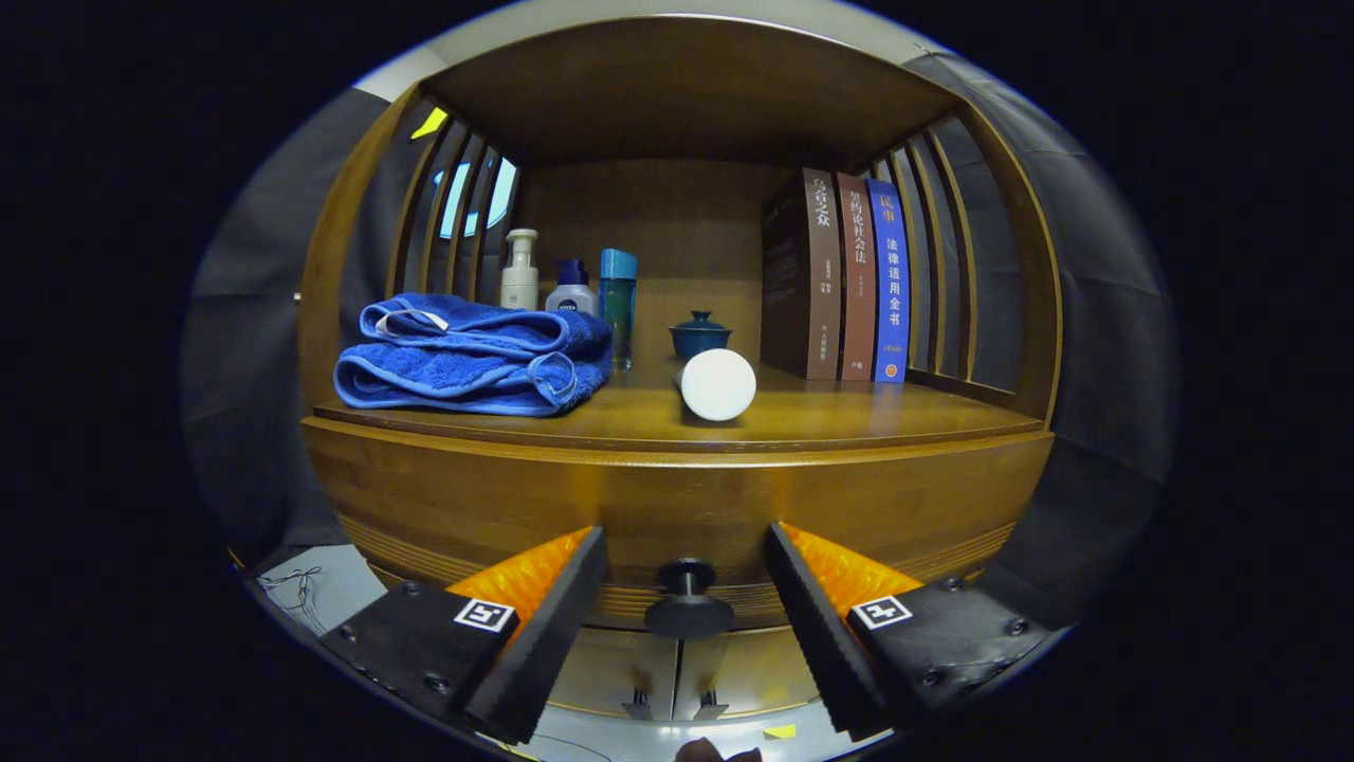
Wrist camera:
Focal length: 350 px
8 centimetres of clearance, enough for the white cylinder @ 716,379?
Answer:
Yes
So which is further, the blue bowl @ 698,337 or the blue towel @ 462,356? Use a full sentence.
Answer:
Of the blue bowl @ 698,337 and the blue towel @ 462,356, the camera is farther from the blue bowl.
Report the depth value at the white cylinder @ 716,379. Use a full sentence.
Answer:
Seen from the camera, the white cylinder @ 716,379 lies at a depth of 16.4 centimetres.
